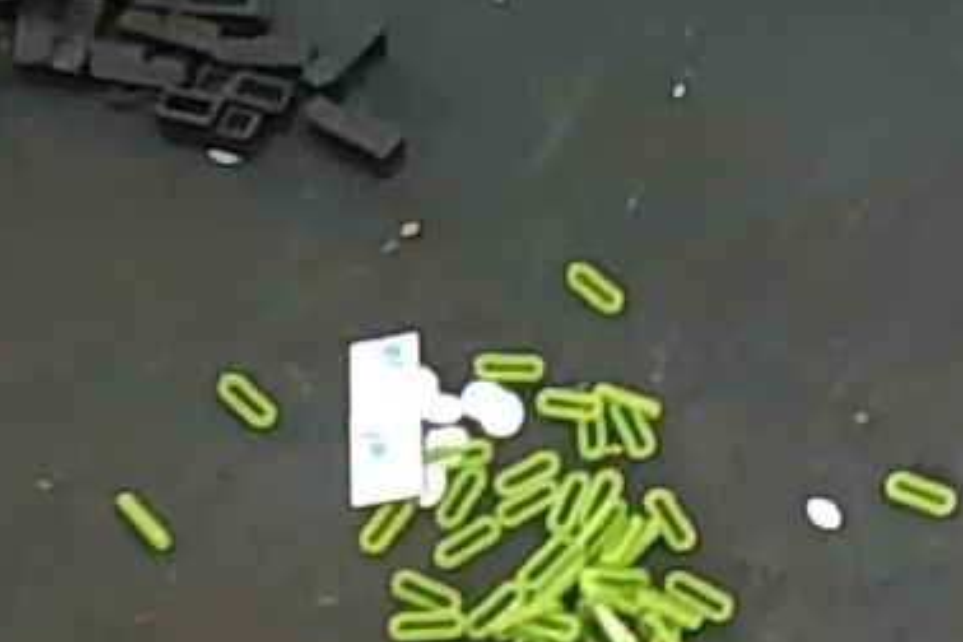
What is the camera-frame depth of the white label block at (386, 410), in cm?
41.9
